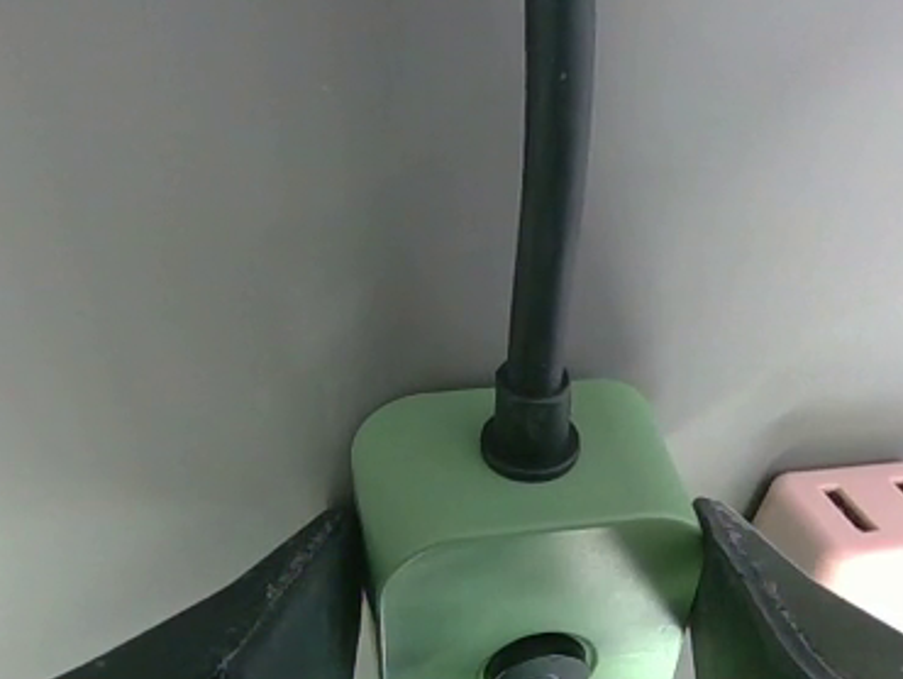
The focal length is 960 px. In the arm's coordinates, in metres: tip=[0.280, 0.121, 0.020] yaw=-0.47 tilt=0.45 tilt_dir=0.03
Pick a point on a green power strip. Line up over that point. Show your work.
Green power strip: pixel (484, 560)
Spot straight below the gripper: (521, 527)
Offset right in the picture ≈ -0.013 m
Offset up in the picture ≈ 0.019 m, ignoring height (the point only appears below the landing spot because of the viewpoint)
Picture right, in the arm's axes = (cos(yaw), sin(yaw)) = (cos(-0.47), sin(-0.47)) = (0.892, -0.453)
Picture up, in the arm's axes = (-sin(yaw), cos(yaw)) = (0.453, 0.892)
Move = offset right * picture right + offset up * picture up = -0.013 * (0.892, -0.453) + 0.019 * (0.453, 0.892) = (-0.003, 0.023) m
Goal = tip + move = (0.280, 0.121) + (-0.003, 0.023) = (0.277, 0.144) m
Distance to move = sqrt((-0.003)^2 + 0.023^2) = 0.023 m
Lined up before the move (within 0.02 m)? 0.023 >= 0.02, so no
